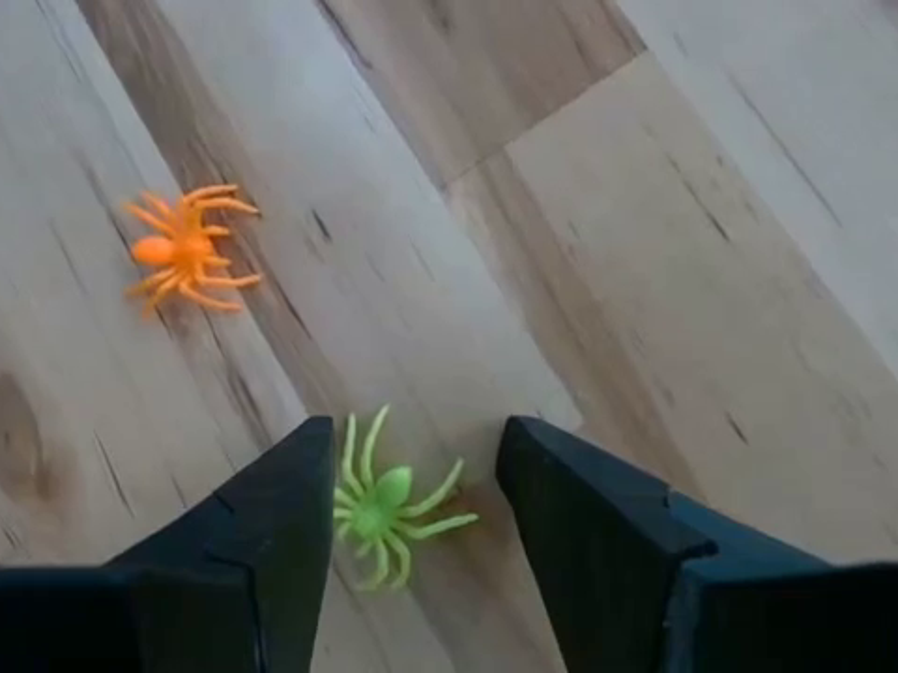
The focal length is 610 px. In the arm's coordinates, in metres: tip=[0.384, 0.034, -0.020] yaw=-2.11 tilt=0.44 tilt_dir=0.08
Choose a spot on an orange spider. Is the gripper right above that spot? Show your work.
Orange spider: at (186, 247)
Spot straight below the gripper: (434, 440)
Error right in the picture ≈ -0.039 m
Error up in the picture ≈ 0.034 m
Picture right, in the arm's axes = (cos(yaw), sin(yaw)) = (cos(-2.11), sin(-2.11)) = (-0.513, -0.858)
Picture up, in the arm's axes = (-sin(yaw), cos(yaw)) = (0.858, -0.513)
Move = error right · picture right + error up · picture up = -0.039 · (-0.513, -0.858) + 0.034 · (0.858, -0.513) = (0.049, 0.016) m
Target = tip + move = (0.384, 0.034) + (0.049, 0.016) = (0.433, 0.050) m
Distance to move = √(0.049² + 0.016²) = 0.052 m
Lined up (within 0.02 m)? 0.052 ≥ 0.02, so no
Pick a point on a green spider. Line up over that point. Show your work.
Green spider: at (391, 505)
Spot straight below the gripper: (434, 440)
Error right in the picture ≈ -0.005 m
Error up in the picture ≈ -0.008 m
Picture right, in the arm's axes = (cos(yaw), sin(yaw)) = (cos(-2.11), sin(-2.11)) = (-0.513, -0.858)
Picture up, in the arm's axes = (-sin(yaw), cos(yaw)) = (0.858, -0.513)
Move = error right · picture right + error up · picture up = -0.005 · (-0.513, -0.858) + (-0.008) · (0.858, -0.513) = (-0.004, 0.008) m
Target = tip + move = (0.384, 0.034) + (-0.004, 0.008) = (0.380, 0.042) m
Distance to move = √((-0.004)² + 0.008²) = 0.009 m
Lined up before the move (within 0.02 m)? 0.009 < 0.02, so yes
